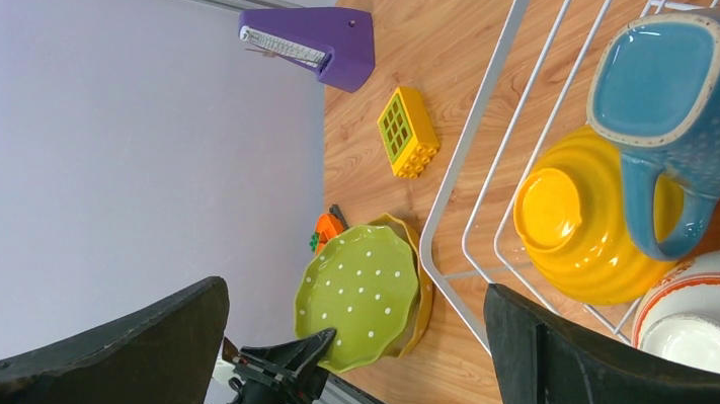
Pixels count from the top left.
Input: Answer true or false: the small yellow grid block at (409, 139) is to the left of the cup.
Output: true
Input: If the cup slides right in the image, does the sideways gap between it and the small yellow grid block at (409, 139) get smaller?
Output: no
Input: Which of the cup or the small yellow grid block at (409, 139) would a ball rolled straight from the camera at constant speed hit first, if aimed at each in turn?
Output: the cup
Input: With one ping from a sonar on the camera, would it pick up the echo off the small yellow grid block at (409, 139) after the one off the cup?
Output: yes
